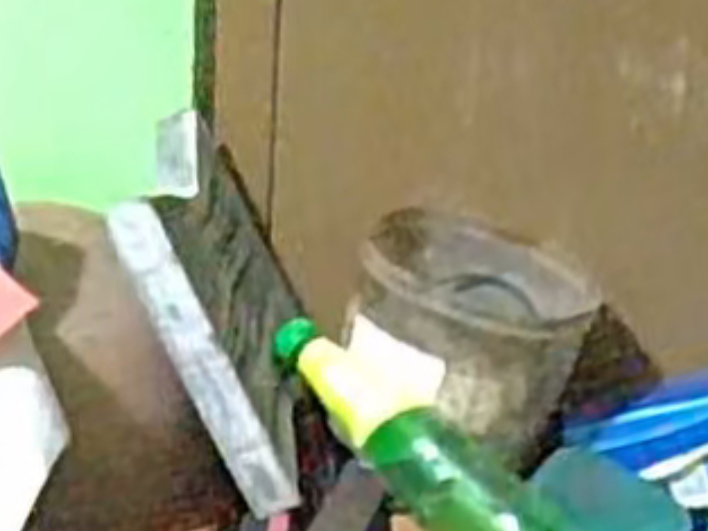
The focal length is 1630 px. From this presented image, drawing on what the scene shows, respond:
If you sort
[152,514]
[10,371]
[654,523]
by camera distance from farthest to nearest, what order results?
[654,523], [152,514], [10,371]

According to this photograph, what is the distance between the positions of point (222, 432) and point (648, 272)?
0.311 meters

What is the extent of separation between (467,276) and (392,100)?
123 mm

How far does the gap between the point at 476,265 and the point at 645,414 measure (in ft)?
0.471

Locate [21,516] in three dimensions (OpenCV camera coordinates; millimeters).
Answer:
(-166, 125, 799)

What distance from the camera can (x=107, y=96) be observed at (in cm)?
103.8

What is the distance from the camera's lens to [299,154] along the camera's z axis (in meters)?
1.068

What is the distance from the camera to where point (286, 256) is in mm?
1080

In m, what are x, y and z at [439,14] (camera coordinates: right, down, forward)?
(0.053, -0.156, 1.049)

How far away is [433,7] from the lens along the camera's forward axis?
3.442ft

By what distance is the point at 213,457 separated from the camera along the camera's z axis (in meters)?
0.944

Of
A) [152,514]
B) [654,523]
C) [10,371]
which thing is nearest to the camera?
[10,371]

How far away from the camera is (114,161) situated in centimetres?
104.6

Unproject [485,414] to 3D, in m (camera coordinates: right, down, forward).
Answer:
(0.077, 0.089, 0.976)

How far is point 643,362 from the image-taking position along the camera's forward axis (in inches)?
41.91

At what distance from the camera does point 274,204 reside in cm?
107.2

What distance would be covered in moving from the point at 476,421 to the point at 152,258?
0.747ft

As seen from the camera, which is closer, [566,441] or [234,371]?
[234,371]

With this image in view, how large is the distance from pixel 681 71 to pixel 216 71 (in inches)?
11.31

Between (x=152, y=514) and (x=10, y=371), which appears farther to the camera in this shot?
(x=152, y=514)

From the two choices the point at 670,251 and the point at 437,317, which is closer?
the point at 437,317

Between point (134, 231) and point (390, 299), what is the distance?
169mm

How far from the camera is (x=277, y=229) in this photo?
1.072 m
